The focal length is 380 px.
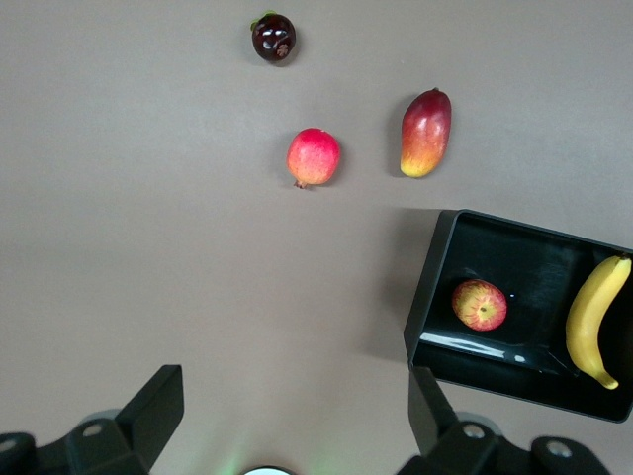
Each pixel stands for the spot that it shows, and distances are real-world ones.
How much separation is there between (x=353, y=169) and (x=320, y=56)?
172mm

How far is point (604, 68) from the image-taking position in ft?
1.810

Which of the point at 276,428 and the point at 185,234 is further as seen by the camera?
the point at 276,428

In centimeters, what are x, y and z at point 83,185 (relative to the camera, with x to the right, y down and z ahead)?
(-38.0, -9.1, 61.3)

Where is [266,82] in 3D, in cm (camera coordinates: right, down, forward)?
(-8.0, -23.9, 57.4)

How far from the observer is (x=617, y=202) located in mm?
586

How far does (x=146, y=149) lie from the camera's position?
59.9 centimetres

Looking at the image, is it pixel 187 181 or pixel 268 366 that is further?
pixel 268 366

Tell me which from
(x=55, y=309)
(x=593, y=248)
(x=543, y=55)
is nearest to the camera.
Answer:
(x=543, y=55)

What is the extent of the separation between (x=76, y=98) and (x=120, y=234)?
21.8cm

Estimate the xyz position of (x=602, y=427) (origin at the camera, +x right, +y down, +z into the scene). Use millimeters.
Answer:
(491, 323, 660)

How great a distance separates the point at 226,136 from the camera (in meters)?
0.590

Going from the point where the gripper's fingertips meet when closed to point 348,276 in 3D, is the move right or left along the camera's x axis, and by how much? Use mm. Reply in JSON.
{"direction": "right", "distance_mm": 57}

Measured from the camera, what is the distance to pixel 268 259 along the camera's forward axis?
0.623m

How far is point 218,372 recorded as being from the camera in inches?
26.11

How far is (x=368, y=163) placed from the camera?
0.589m

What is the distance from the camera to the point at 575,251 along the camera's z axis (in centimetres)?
60.2

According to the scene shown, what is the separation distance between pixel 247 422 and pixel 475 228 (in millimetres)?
511

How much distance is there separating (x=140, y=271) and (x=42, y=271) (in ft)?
0.563

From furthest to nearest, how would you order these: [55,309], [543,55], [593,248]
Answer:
[55,309], [593,248], [543,55]

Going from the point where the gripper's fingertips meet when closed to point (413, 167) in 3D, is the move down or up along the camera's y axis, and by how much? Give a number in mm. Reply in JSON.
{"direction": "up", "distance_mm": 168}

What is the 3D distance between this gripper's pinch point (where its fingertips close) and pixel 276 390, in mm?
542

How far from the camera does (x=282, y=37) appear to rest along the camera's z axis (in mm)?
517

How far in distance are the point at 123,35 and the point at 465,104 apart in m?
0.522

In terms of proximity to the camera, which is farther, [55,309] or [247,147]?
[55,309]

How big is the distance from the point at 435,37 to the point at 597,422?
27.31 inches

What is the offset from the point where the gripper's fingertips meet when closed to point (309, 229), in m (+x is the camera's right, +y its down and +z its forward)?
(-0.007, -0.082, 0.448)
